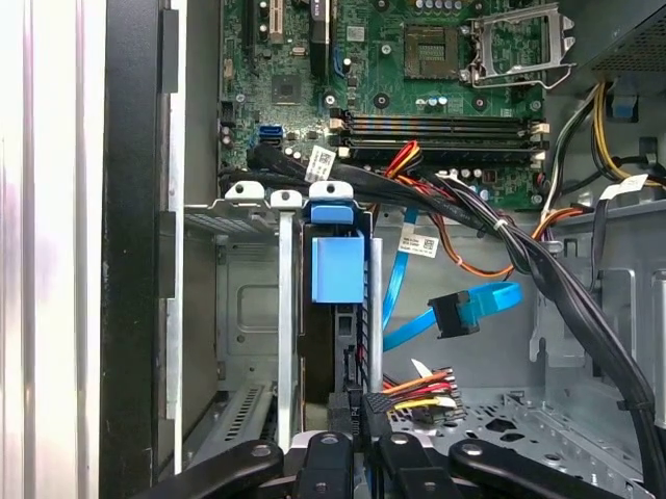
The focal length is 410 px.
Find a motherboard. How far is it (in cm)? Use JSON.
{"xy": [357, 78], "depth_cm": 30.9}
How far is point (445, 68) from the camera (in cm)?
31.0
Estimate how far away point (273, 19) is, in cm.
29.2
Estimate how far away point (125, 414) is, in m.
0.143
